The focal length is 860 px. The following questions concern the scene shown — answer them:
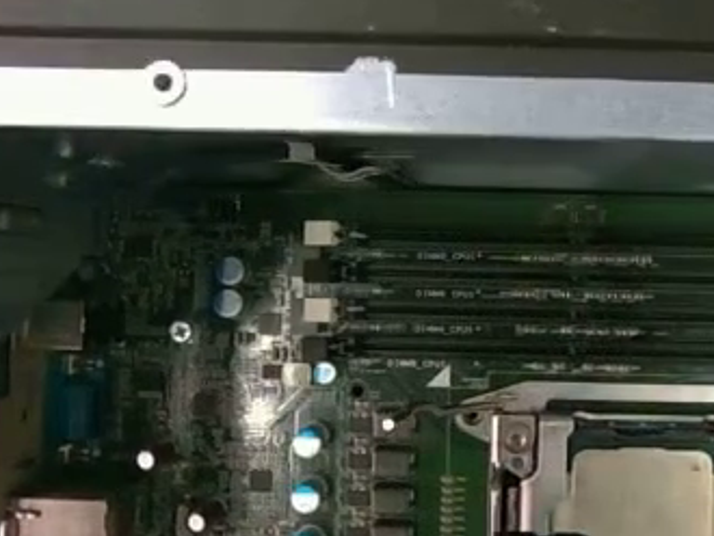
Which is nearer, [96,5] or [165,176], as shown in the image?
[96,5]

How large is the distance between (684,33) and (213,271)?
17.8 cm

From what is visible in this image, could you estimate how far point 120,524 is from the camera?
23.6 centimetres

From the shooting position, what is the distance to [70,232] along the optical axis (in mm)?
199

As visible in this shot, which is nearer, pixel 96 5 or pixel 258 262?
pixel 96 5

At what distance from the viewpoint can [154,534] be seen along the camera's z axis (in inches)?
9.90

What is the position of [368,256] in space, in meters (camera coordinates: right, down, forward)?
(0.004, -0.003, 0.240)

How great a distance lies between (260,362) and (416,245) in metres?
0.06

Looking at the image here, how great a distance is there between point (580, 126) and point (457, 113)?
0.01m

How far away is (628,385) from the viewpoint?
232 mm

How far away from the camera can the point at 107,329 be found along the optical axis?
244mm

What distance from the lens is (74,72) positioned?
99 mm

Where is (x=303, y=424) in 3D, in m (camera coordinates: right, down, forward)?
(-0.014, 0.044, 0.246)

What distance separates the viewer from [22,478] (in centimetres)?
23.5

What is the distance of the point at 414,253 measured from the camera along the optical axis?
240 millimetres

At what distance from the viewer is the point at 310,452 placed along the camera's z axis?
0.782 feet

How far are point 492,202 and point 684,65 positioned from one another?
0.15 meters

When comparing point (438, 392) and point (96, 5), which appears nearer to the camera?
point (96, 5)

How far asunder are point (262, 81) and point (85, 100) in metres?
0.02

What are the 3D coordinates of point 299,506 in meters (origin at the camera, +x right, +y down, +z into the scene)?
(-0.015, 0.064, 0.238)
